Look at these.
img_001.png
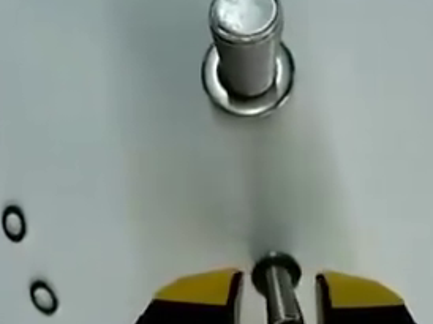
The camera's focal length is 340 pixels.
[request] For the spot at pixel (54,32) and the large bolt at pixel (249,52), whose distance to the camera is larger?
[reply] spot at pixel (54,32)
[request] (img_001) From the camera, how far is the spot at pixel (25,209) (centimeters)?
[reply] 15.2
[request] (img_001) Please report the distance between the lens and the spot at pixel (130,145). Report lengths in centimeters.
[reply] 14.7
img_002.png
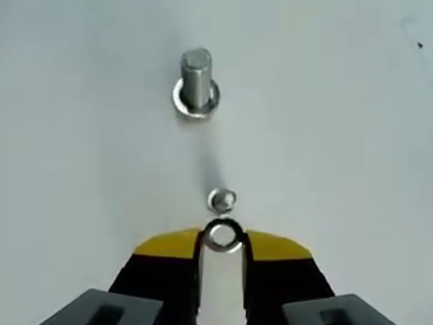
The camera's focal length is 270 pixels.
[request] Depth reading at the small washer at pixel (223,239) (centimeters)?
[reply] 12.8
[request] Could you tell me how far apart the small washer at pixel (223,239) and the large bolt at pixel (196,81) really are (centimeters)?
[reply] 9.3
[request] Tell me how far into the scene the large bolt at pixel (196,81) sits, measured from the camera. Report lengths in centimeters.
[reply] 16.0
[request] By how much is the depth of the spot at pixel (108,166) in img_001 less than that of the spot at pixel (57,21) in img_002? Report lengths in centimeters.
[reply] 7.6
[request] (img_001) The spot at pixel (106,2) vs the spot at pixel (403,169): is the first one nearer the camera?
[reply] no
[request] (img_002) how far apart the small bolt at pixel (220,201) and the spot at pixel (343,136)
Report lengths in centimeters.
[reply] 11.8
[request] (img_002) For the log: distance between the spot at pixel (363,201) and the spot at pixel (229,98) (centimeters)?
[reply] 14.4
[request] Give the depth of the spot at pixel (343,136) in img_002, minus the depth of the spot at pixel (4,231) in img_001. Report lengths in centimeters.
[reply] 6.3
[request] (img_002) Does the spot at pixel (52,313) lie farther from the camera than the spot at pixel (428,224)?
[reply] no
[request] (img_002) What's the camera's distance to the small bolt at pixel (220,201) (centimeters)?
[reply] 19.9
